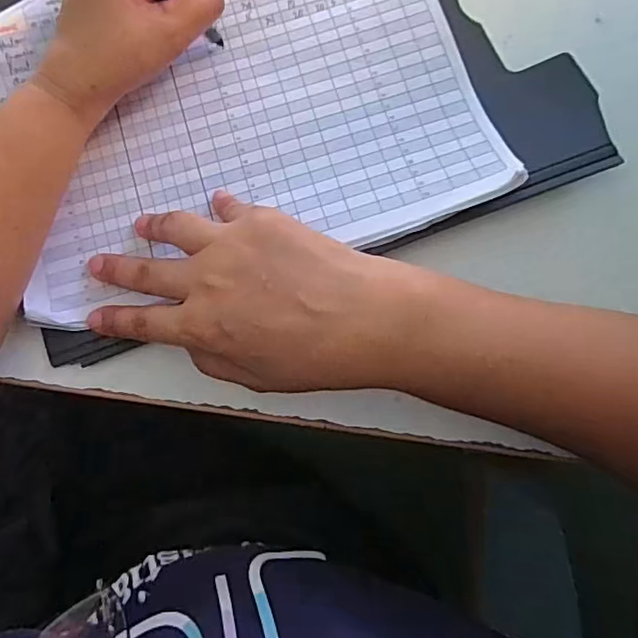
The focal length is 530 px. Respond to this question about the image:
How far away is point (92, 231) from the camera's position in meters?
0.298

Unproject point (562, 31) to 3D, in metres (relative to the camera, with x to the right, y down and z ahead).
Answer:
(0.149, -0.180, 0.323)

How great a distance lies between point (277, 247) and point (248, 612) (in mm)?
171

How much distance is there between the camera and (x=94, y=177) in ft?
0.974

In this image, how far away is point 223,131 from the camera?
0.999 ft

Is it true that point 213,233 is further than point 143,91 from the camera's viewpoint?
No

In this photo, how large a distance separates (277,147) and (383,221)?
0.078m

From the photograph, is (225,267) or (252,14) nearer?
(225,267)

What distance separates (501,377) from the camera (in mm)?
246

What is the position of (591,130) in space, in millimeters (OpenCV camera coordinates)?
(152, -110, 311)

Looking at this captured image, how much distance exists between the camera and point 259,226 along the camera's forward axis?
9.77 inches

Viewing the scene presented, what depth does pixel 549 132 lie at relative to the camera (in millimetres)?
309

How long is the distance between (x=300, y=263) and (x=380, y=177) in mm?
94

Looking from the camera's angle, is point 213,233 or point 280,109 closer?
point 213,233

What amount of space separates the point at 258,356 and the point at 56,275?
13.9 cm

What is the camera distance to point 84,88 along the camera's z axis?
0.246m

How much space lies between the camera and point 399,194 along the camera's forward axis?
0.302m

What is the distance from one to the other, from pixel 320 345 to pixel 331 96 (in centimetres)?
16.0

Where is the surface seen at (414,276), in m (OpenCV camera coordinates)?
(0.041, -0.022, 0.246)

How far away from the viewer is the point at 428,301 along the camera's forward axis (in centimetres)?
24.2

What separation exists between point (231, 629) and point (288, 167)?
234 mm
